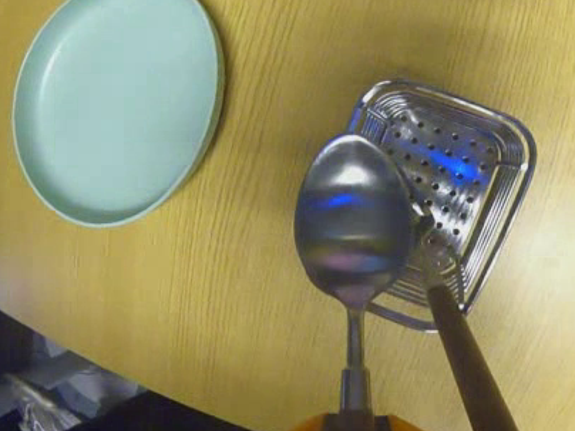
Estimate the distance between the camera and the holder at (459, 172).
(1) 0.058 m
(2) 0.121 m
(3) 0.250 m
(3) 0.250 m
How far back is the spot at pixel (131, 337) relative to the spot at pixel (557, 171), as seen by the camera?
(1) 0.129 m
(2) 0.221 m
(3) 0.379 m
(1) 0.129 m
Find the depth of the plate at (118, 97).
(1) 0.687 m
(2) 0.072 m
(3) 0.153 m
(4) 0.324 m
(4) 0.324 m
